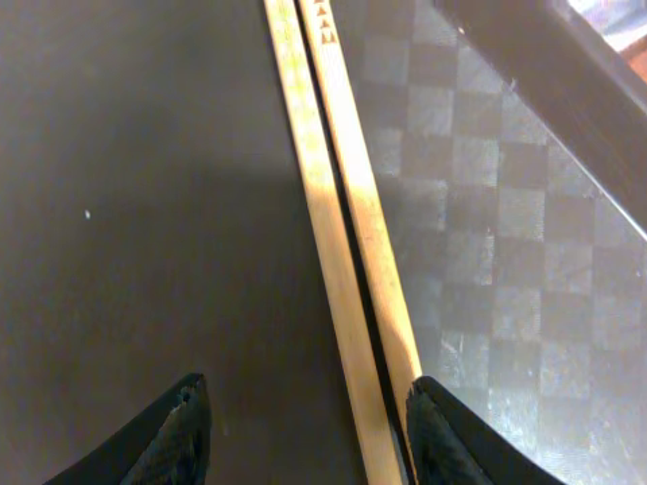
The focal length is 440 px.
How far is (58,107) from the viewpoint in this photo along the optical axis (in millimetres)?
113

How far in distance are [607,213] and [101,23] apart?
0.467 feet

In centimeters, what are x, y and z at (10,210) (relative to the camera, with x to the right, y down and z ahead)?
(-8.1, -0.8, 11.0)

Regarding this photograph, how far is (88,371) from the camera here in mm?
105

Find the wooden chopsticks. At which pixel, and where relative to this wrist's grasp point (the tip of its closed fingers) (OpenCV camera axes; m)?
(345, 270), offset (0.009, -0.027, 0.012)

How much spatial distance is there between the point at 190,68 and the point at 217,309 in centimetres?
6.4

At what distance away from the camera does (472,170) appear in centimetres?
11.4

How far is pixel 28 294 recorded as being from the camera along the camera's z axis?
0.11 meters

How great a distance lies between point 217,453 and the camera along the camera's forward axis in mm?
104

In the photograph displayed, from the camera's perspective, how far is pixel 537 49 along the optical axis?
0.11 meters

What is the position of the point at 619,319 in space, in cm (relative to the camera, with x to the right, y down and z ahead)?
(7.3, 1.9, 11.0)

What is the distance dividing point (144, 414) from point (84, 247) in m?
0.06

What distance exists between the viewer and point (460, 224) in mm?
112

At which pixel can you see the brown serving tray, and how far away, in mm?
(51, 202), 110 mm

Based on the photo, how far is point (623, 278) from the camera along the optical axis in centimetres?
11.1

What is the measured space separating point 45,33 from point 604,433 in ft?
0.58
